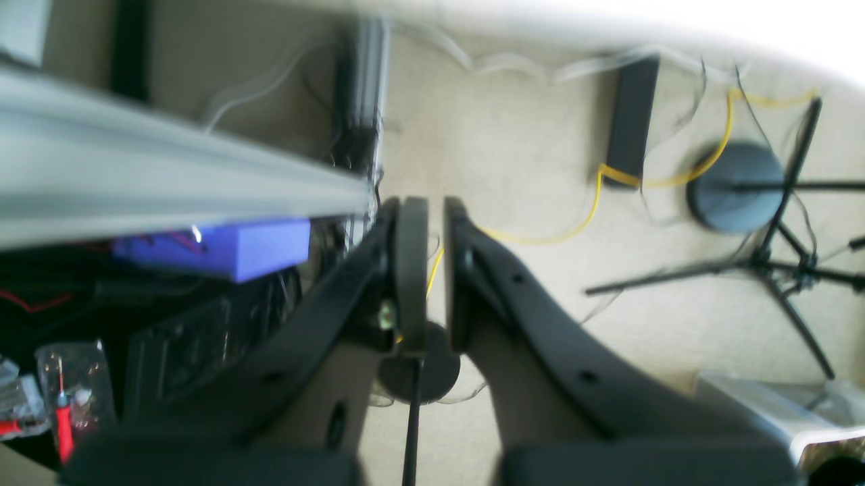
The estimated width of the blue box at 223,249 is 34 mm.
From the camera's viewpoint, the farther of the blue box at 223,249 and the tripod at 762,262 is the tripod.
